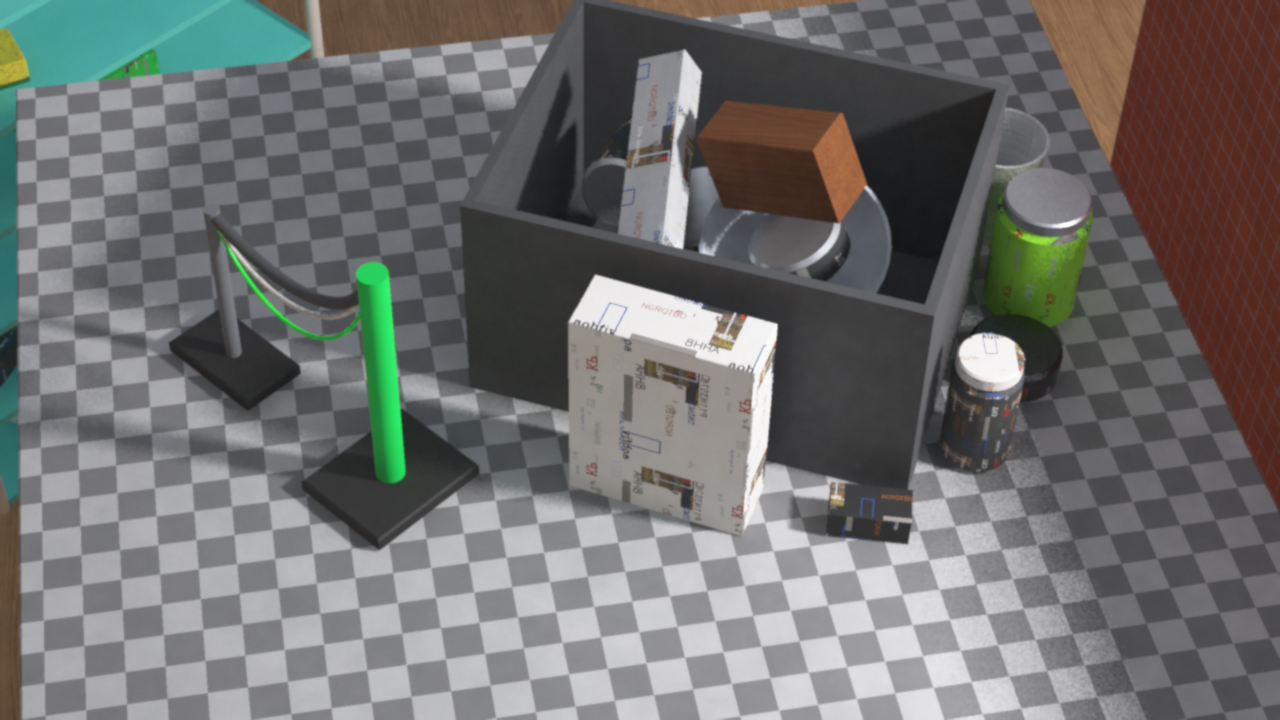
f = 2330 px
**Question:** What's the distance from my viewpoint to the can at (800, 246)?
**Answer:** 2.0 meters

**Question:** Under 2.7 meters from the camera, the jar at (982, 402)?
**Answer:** Yes

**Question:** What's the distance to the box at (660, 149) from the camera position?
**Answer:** 2.0 meters

